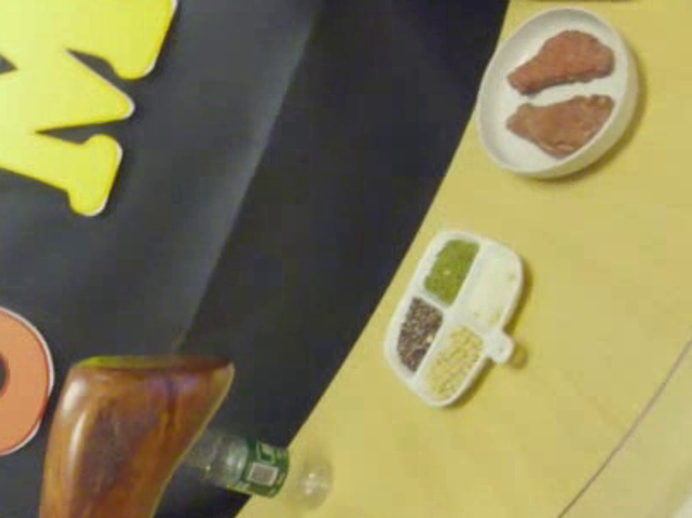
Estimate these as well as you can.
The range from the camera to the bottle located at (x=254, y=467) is 54.2 cm.
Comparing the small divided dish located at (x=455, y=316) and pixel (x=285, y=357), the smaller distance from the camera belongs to the small divided dish located at (x=455, y=316).
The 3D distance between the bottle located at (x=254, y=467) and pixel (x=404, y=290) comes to 32.4 cm.
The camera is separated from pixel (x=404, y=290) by 73.1 cm.
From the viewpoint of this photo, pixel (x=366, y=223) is 73.2 cm away.
